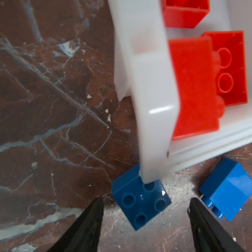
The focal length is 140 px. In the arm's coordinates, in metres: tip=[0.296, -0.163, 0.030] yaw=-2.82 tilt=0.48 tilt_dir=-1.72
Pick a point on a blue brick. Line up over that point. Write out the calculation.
Blue brick: pixel (137, 209)
Where the gripper would land: (144, 204)
Offset right in the picture ≈ -0.005 m
Offset up in the picture ≈ -0.003 m
Picture right, in the arm's axes = (cos(yaw), sin(yaw)) = (cos(-2.82), sin(-2.82)) = (-0.949, -0.316)
Picture up, in the arm's axes = (-sin(yaw), cos(yaw)) = (0.316, -0.949)
Move = offset right × picture right + offset up × picture up = -0.005 × (-0.949, -0.316) + (-0.003) × (0.316, -0.949) = (0.004, 0.004) m
Goal = tip + move = (0.296, -0.163) + (0.004, 0.004) = (0.300, -0.159) m
Length of the move = √(0.004² + 0.004²) = 0.006 m
Lined up before the move (within 0.02 m)? 0.006 < 0.02, so yes
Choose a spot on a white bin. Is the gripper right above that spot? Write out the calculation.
White bin: pixel (150, 87)
Where the gripper would land: (144, 204)
Offset right in the picture ≈ -0.012 m, after correcting for the viewing angle (in raw pixels, the point is right of the landing spot)
Offset up in the picture ≈ 0.062 m
Picture right, in the arm's axes = (cos(yaw), sin(yaw)) = (cos(-2.82), sin(-2.82)) = (-0.949, -0.316)
Picture up, in the arm's axes = (-sin(yaw), cos(yaw)) = (0.316, -0.949)
Move = offset right × picture right + offset up × picture up = -0.012 × (-0.949, -0.316) + 0.062 × (0.316, -0.949) = (0.031, -0.055) m
Goal = tip + move = (0.296, -0.163) + (0.031, -0.055) = (0.327, -0.218) m
Length of the move = √(0.031² + (-0.055)²) = 0.063 m
Lined up (within 0.02 m)? 0.063 ≥ 0.02, so no
